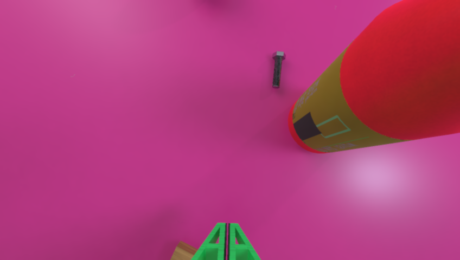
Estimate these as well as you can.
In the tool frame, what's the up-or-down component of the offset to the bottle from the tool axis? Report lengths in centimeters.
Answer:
Up by 8.0 cm.
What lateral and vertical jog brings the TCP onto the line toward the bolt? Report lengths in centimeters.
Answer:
Right by 3.8 cm, up by 7.6 cm.
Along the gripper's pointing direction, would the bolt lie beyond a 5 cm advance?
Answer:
Yes.
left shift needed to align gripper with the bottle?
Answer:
No.
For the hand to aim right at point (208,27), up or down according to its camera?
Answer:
Up.
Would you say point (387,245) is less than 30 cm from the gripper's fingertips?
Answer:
Yes.
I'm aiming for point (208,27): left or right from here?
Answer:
Left.
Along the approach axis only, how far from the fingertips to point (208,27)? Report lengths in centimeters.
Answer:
Approx. 11.6 cm.
